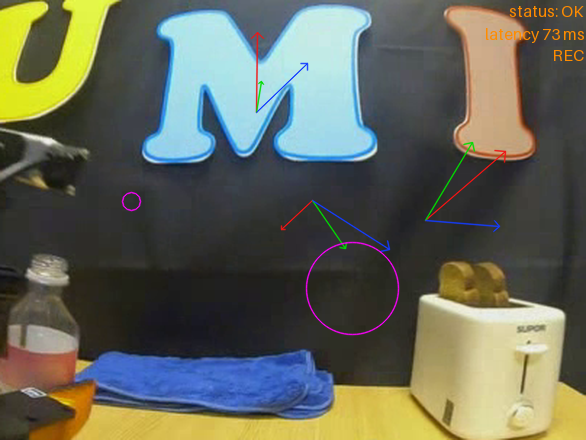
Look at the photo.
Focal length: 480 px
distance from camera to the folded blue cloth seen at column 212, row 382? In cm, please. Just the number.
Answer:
55.3
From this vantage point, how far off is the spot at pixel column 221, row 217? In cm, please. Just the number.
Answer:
67.5
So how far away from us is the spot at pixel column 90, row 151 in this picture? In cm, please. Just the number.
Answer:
67.9
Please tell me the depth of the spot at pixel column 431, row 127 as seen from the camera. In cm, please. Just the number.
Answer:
68.2
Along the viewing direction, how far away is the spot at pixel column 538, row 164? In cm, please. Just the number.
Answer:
68.1
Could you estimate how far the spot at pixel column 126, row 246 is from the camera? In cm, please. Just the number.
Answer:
67.8
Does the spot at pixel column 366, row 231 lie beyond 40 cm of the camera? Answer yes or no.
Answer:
Yes
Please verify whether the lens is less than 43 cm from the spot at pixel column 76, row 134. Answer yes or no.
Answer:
No
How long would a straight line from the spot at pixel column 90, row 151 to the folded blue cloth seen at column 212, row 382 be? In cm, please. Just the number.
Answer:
44.1
